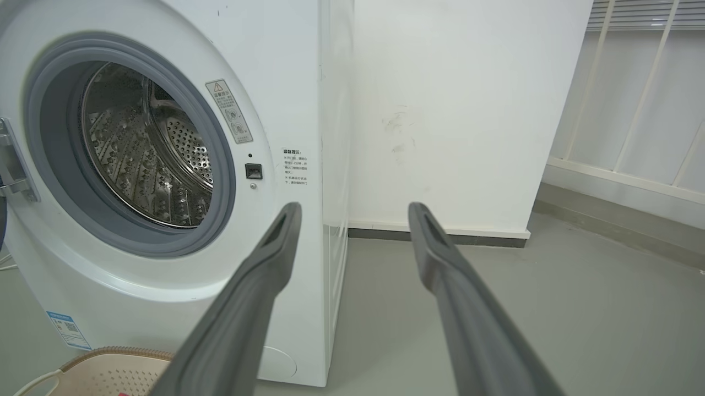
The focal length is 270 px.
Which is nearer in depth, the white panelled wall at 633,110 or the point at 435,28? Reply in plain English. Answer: Of the white panelled wall at 633,110 and the point at 435,28, nearest the camera position is the point at 435,28.
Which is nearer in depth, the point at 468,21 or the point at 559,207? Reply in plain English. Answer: Of the point at 468,21 and the point at 559,207, nearest the camera position is the point at 468,21.
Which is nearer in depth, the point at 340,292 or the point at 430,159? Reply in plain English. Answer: Of the point at 340,292 and the point at 430,159, nearest the camera position is the point at 340,292.
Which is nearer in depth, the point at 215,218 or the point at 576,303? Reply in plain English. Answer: Of the point at 215,218 and the point at 576,303, nearest the camera position is the point at 215,218.
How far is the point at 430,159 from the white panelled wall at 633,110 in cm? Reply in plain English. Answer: The distance of the point at 430,159 from the white panelled wall at 633,110 is about 102.8 centimetres.
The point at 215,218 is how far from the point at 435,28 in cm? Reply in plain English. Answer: Going straight from the point at 435,28 to the point at 215,218 covers 78.7 centimetres.
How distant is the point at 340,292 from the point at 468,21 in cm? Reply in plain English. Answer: From the point at 468,21 to the point at 340,292 it is 87.2 centimetres.
